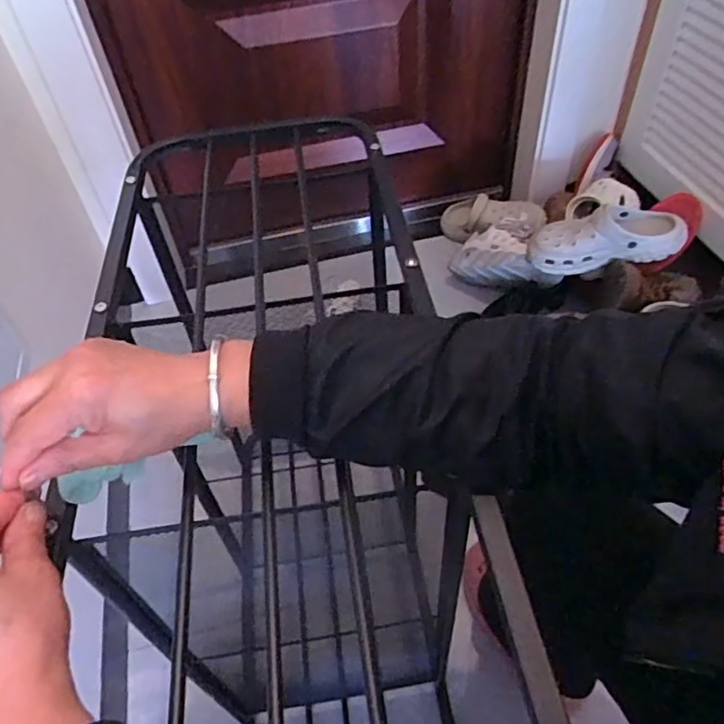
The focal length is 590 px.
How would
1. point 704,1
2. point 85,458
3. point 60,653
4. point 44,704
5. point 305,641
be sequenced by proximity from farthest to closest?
point 704,1 → point 305,641 → point 85,458 → point 60,653 → point 44,704

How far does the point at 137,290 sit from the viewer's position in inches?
52.79

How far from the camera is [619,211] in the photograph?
1.08 meters

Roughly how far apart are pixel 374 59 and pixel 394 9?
9.5cm

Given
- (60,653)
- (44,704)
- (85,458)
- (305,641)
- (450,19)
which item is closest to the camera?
(44,704)

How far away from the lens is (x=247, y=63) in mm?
1171

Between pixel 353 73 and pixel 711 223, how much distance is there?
0.75 m

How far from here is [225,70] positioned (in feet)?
3.84

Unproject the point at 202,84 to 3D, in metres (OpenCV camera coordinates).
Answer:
(-0.316, -0.550, 1.173)

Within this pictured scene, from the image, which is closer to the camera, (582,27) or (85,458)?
(85,458)

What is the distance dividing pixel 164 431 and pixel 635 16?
129.6 centimetres

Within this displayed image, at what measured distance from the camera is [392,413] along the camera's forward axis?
33.6 cm

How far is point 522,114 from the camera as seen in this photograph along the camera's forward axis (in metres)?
1.36

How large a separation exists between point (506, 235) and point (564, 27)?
0.48m

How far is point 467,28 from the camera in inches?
47.96

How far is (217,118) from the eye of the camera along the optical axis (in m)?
1.23

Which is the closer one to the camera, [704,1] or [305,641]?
[305,641]

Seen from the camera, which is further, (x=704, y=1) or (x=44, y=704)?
(x=704, y=1)

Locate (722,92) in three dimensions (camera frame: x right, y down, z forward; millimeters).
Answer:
(637, -476, 1050)

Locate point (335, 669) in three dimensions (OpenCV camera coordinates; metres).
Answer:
(-0.036, 0.421, 0.808)

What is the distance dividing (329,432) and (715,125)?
3.598ft

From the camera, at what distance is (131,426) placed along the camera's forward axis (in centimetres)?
32.5

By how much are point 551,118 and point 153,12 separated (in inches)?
33.93
